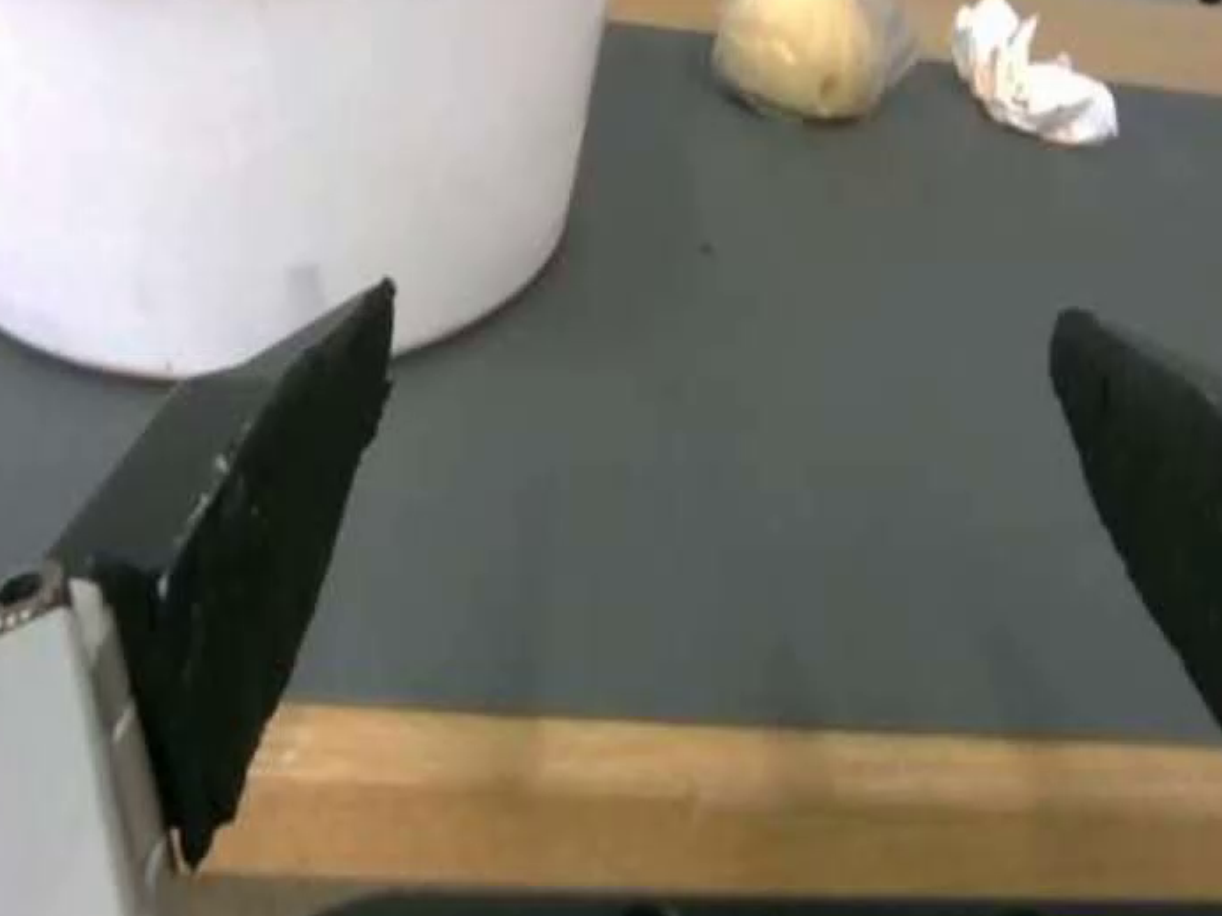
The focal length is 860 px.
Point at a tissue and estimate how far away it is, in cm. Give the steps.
Location: (1040, 98)
Edge pixels: (958, 12), (1091, 144)
Size in the image = √((1091 - 958)² + (144 - 12)²) = 187 px
True size ≈ 9.6 cm
Depth = focal length × true size / size in the image = 860 × 9.6 / 187 = 44.1 cm
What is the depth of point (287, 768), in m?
0.150
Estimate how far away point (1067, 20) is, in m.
0.649
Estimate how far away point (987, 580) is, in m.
0.203
